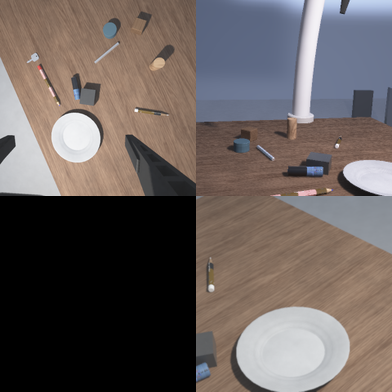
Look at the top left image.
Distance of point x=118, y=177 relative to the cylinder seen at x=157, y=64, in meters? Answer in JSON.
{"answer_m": 0.33}
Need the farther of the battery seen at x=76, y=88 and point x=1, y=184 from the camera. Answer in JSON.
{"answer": "point x=1, y=184"}
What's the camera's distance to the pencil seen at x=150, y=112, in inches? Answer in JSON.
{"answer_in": 17}
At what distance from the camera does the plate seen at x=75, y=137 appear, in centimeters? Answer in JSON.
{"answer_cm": 47}
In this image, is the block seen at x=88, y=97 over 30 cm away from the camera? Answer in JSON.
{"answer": true}
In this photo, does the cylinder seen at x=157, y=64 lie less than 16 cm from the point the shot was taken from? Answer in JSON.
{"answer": false}
